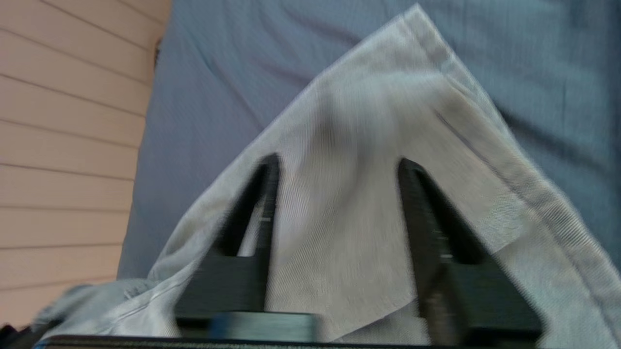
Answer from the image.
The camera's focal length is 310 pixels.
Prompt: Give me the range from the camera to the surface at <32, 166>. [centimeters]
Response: 89.8 centimeters.

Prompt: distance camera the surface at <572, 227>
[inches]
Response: 6.7 inches.

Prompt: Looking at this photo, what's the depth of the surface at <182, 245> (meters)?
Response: 0.360 meters.

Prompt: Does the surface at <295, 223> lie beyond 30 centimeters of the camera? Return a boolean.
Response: False

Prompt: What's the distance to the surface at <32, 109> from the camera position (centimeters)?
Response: 87.5 centimeters.

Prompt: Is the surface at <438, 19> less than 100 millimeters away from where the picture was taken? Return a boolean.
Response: False

